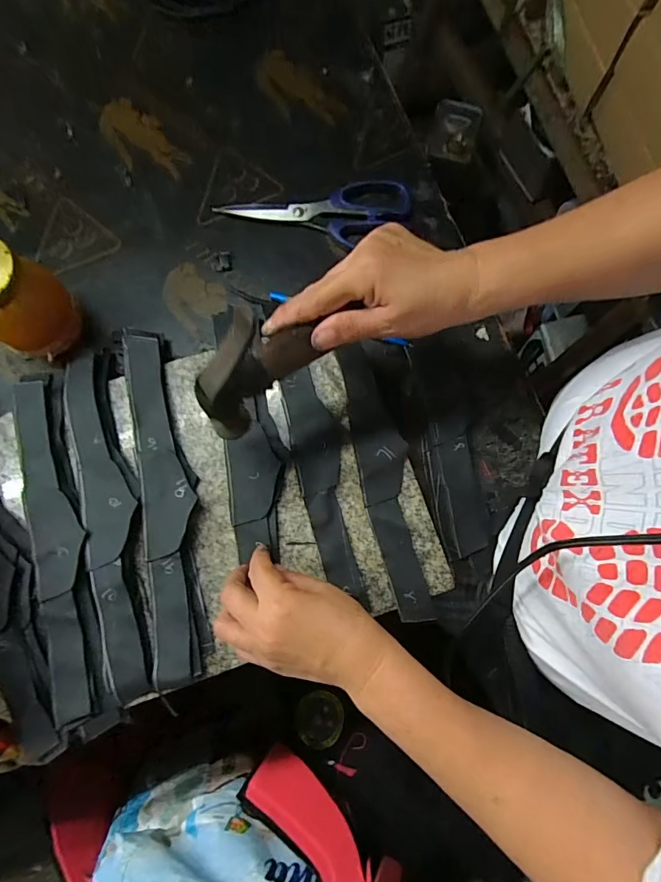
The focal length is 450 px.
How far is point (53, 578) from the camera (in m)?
0.364
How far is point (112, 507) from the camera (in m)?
0.367
